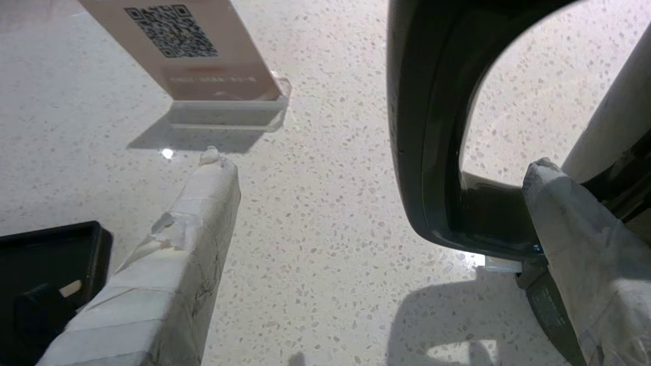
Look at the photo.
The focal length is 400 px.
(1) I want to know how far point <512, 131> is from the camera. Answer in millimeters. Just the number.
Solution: 248
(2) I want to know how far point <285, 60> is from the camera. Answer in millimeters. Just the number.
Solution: 333
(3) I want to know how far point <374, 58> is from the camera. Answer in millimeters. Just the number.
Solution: 308
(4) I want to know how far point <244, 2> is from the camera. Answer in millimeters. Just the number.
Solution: 384
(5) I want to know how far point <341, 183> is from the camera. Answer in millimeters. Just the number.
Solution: 267
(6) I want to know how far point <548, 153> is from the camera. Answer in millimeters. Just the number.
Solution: 235
